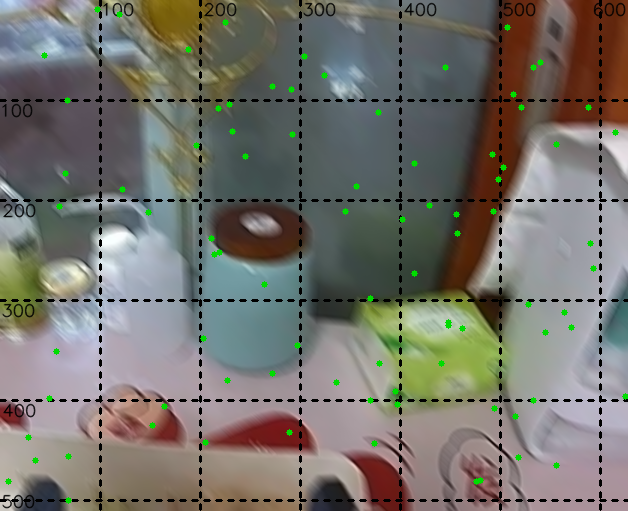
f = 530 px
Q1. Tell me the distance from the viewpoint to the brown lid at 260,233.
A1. 455 mm.

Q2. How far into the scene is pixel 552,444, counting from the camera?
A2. 441 mm.

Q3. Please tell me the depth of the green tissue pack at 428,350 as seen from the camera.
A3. 464 mm.

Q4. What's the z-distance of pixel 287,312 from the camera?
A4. 468 mm.

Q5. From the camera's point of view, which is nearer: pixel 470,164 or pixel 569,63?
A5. Pixel 569,63.

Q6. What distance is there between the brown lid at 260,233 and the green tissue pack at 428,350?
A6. 182 mm.

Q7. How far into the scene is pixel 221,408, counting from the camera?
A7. 453 mm.

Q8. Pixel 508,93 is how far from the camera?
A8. 473 mm.

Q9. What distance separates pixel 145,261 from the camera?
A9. 446 mm.

